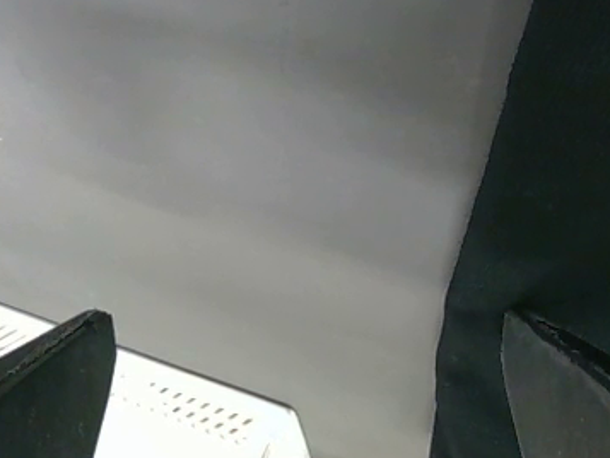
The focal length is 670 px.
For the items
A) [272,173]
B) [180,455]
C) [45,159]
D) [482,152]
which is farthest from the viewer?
[180,455]

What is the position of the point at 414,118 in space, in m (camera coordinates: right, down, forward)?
(0.019, -0.019, 0.117)

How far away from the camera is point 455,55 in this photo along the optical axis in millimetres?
103

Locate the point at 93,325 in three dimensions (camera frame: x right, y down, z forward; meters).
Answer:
(-0.043, 0.020, 0.136)

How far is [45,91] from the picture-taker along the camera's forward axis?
0.154 meters

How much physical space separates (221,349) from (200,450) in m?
0.045

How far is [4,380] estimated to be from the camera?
100mm

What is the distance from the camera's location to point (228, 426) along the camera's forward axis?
0.260 m

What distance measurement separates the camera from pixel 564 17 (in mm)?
89

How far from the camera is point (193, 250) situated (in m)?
0.188

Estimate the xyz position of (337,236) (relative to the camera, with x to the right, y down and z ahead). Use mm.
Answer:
(7, 2, 155)

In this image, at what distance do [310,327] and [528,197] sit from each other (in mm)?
96

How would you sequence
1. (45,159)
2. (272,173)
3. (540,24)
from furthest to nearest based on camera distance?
(45,159), (272,173), (540,24)

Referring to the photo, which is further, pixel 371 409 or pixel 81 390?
pixel 371 409

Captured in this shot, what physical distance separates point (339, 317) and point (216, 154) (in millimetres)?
63

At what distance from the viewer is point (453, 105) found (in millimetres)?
111

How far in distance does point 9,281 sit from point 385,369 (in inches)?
6.55

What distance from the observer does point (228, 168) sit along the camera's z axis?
0.493ft

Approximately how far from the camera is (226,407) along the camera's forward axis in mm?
265

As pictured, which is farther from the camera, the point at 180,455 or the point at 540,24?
the point at 180,455

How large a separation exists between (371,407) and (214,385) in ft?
0.237

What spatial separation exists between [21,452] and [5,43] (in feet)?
0.293

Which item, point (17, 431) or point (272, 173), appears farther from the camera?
point (272, 173)
